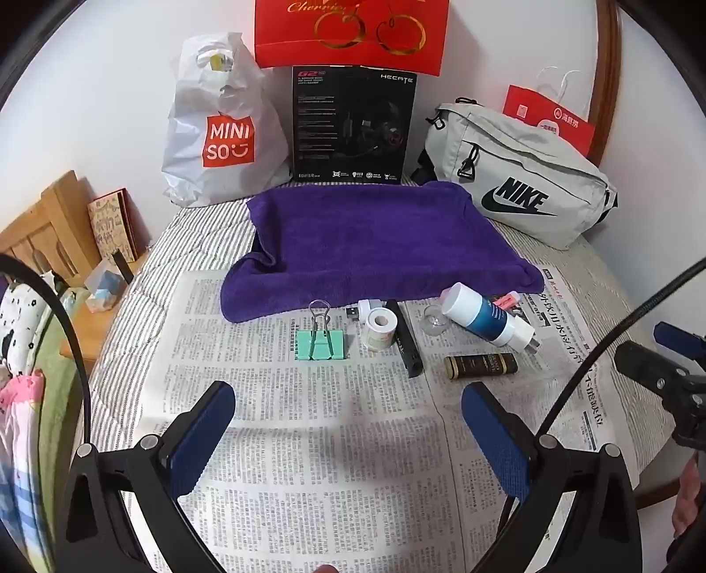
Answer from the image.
the spot at (262, 307) further from lens than the spot at (535, 199)
A: Yes
B: No
Answer: B
Distance from the spot at (535, 199) to the spot at (262, 307)?
A: 46.1 centimeters
B: 27.7 centimeters
Answer: A
What is the distance between the spot at (290, 423) and the spot at (129, 219), measured point to point?
A: 134.8 centimeters
B: 243.6 centimeters
C: 74.6 centimeters
Answer: C
Next: the spot at (129, 219) or the spot at (399, 314), which is closer to the camera?
A: the spot at (129, 219)
B: the spot at (399, 314)
Answer: B
If I'm looking through this camera, how far away is the spot at (290, 423)?
A: 19.8 centimeters
B: 13.2 centimeters
Answer: A
Tell me how far into the scene the spot at (527, 217) sits, measured from the camera.
A: 38.8 centimeters
B: 71.4 centimeters
Answer: A
From the camera's point of view, is the spot at (426, 347) more than 60 centimeters away?
A: Yes
B: No
Answer: B
